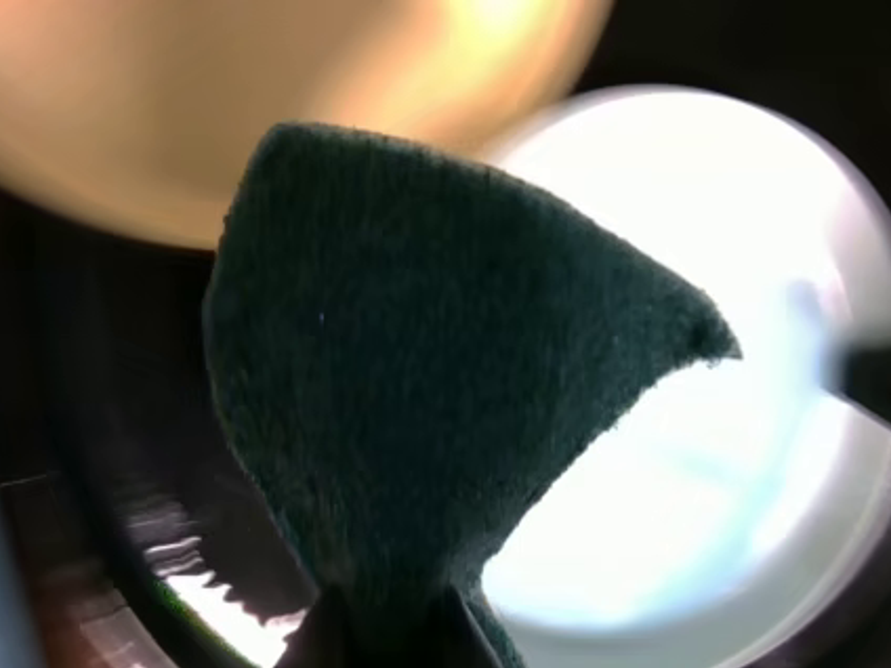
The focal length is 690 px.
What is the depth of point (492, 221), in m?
0.088
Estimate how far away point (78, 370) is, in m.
0.181
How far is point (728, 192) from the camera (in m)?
0.216
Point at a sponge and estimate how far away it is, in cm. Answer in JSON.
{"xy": [446, 328], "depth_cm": 8.7}
